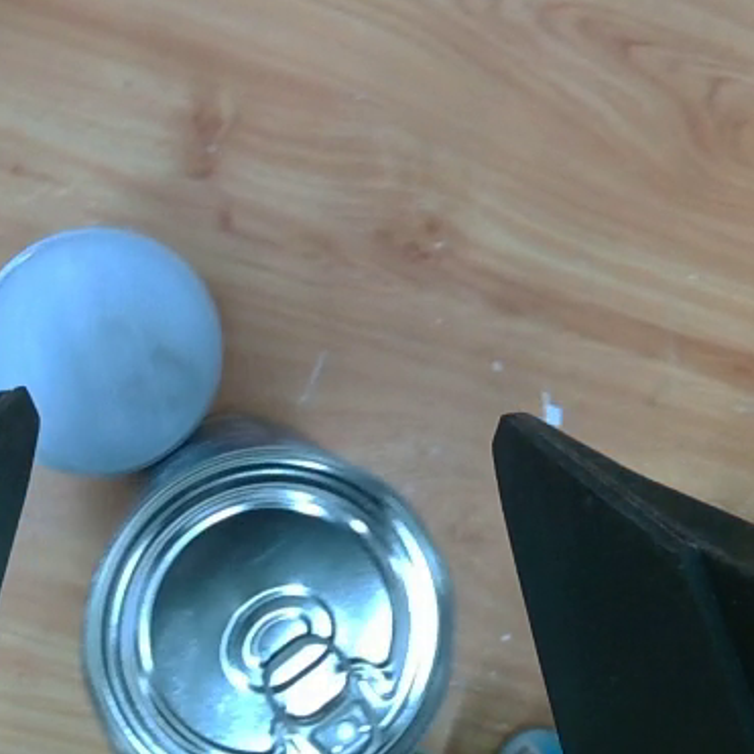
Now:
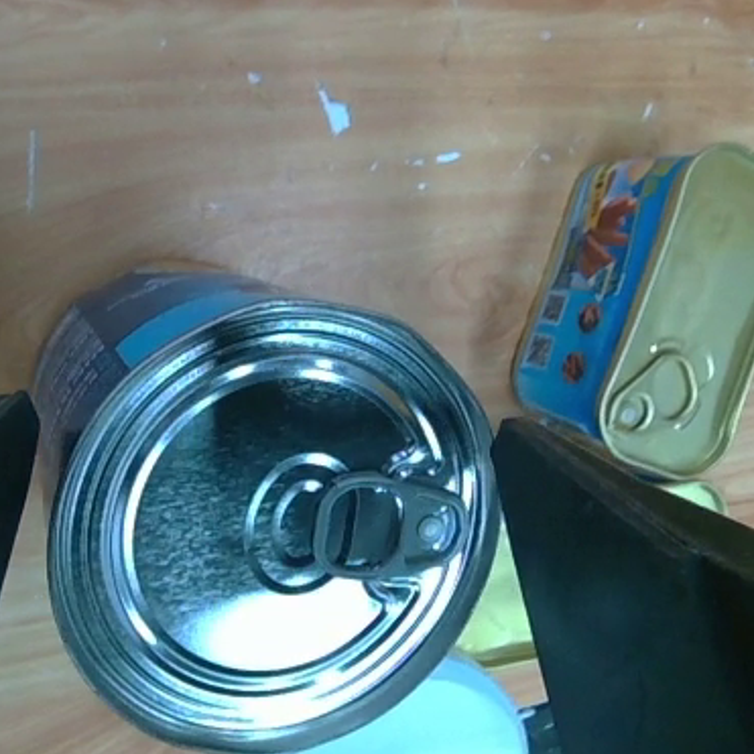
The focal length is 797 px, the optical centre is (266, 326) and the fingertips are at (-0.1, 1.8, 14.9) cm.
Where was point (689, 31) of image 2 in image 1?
out of view
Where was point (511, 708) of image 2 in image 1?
out of view
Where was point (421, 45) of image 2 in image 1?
[636, 384]
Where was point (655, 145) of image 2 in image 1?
out of view
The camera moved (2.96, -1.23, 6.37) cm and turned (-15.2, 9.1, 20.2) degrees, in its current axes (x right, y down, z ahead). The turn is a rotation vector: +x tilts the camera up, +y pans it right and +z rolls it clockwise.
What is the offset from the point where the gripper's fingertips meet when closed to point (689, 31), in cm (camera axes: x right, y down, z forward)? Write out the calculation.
Same point in image 1: out of view, so can't triangulate
Depth ≈ 28.3 cm
Right of the camera ≈ 15.2 cm
Down from the camera ≈ -10.6 cm
From the fingertips = (right, down, depth) - fingertips = (15.2, -10.6, 28.3) - (-0.1, 1.8, 14.9) = (15.3, -12.4, 13.4) cm
Would closing now pinch that exact spot? no
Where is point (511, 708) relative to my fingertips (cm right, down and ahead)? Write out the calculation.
Same point in image 1: out of view, so can't triangulate
Depth ≈ 19.4 cm
Right of the camera = (x - centre x) · depth / focal length = (511 - 266) · 19.4 / 797 = 6.0 cm
Down from the camera = (y - centre y) · depth / focal length = (708 - 326) · 19.4 / 797 = 9.3 cm
From the fingertips = (right, down, depth) - fingertips = (6.0, 9.3, 19.4) - (-0.1, 1.8, 14.9) = (6.1, 7.5, 4.5) cm
Would closing now pinch that exact spot? no
